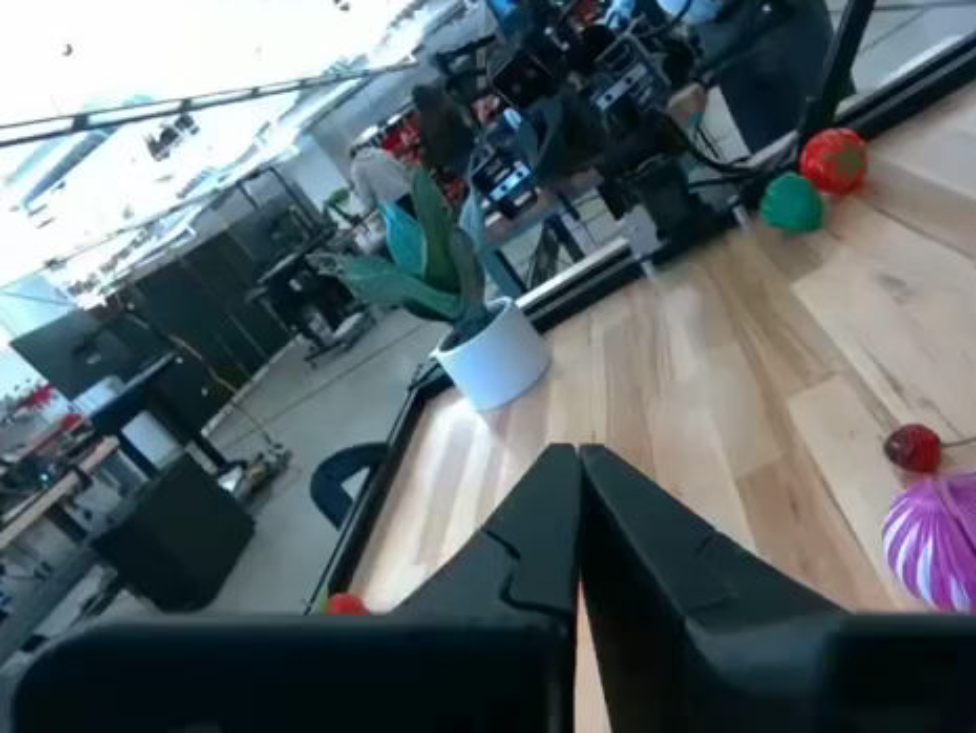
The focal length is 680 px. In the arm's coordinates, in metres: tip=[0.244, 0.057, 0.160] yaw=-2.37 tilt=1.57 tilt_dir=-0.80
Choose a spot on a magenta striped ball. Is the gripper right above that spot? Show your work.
Magenta striped ball: at (974, 532)
Spot straight below the gripper: below the image
Offset right in the image ≈ 0.072 m
Offset up in the image ≈ 0.091 m
Image right, in the arm's axes = (cos(yaw), sin(yaw)) = (cos(-2.37), sin(-2.37)) = (-0.717, -0.697)
Image up, in the arm's axes = (-sin(yaw), cos(yaw)) = (0.697, -0.717)
Move = offset right * image right + offset up * image up = 0.072 * (-0.717, -0.697) + 0.091 * (0.697, -0.717) = (0.012, -0.115) m
Target = tip + move = (0.244, 0.057) + (0.012, -0.115) = (0.256, -0.058) m
Length of the move = sqrt(0.012^2 + (-0.115)^2) = 0.116 m
Lined up (within 0.02 m)? 0.116 >= 0.02, so no
